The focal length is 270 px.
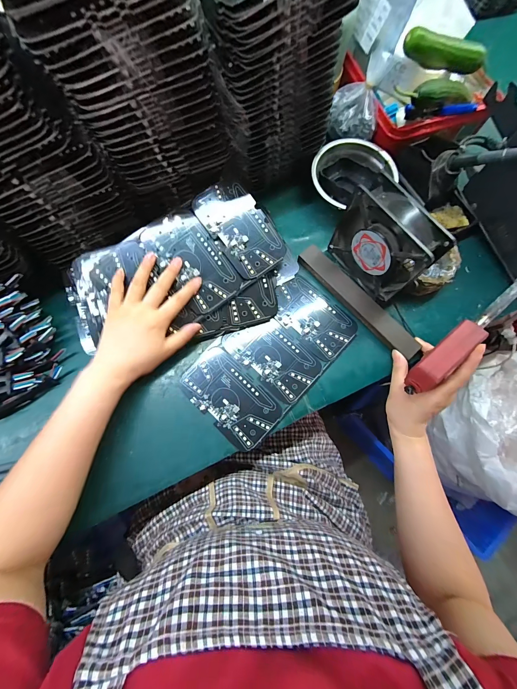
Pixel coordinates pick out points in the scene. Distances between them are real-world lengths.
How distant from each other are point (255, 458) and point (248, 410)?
0.11 meters

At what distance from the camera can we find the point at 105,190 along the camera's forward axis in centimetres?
32.6

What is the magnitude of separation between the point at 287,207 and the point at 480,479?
0.73 m

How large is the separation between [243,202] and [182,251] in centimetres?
10.6

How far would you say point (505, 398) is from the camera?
672mm

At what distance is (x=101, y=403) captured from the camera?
307 millimetres

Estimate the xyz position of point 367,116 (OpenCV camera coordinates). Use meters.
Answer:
(0.164, -0.344, 0.412)

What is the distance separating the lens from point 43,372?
0.34 meters

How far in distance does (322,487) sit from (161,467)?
24.0 cm

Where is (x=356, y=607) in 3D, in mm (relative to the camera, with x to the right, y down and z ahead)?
(71, 190, 197)

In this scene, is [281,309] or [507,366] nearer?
[281,309]

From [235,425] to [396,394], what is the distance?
0.694ft

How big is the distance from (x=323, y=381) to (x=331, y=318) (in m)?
0.09

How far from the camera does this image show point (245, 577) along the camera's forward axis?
216 millimetres

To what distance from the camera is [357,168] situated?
436 millimetres

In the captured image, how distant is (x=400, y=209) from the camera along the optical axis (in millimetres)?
312

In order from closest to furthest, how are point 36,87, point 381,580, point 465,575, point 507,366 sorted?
1. point 381,580
2. point 36,87
3. point 465,575
4. point 507,366

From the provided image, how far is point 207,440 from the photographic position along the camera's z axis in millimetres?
343

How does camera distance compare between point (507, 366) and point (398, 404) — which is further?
point (507, 366)

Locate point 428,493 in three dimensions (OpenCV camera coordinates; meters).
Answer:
(0.217, 0.189, 0.347)

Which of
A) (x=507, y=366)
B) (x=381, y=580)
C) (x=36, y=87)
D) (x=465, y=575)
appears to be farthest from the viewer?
(x=507, y=366)

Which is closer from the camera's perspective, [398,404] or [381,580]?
[381,580]

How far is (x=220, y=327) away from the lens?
371 millimetres
